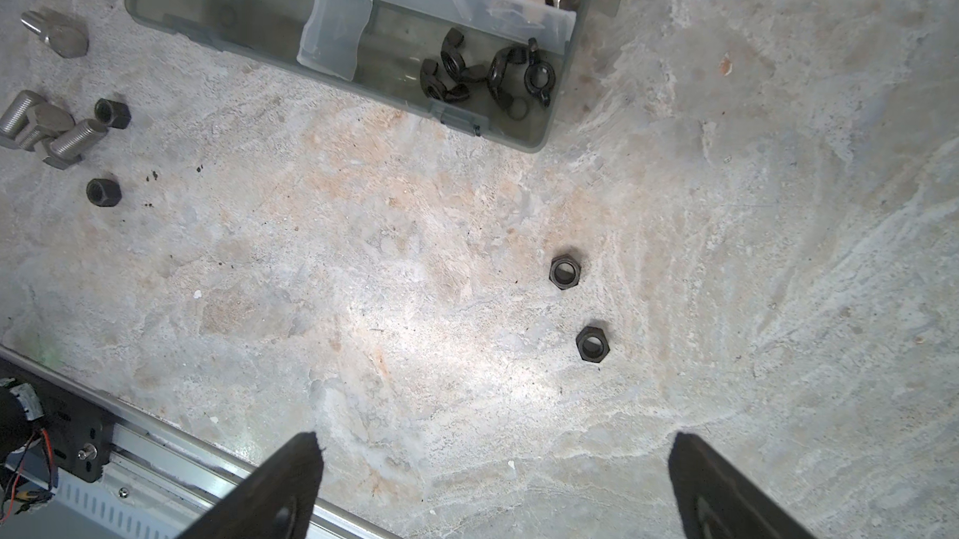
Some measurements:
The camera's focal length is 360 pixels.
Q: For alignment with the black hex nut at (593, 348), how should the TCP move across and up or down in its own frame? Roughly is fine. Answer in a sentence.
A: It's 7 cm to the right and 9 cm down in the gripper's frame.
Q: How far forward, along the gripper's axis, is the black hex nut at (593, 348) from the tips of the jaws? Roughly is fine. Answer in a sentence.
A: Moving straight along its axis, the tool tip reaches the level of the black hex nut at (593, 348) after 14 cm.
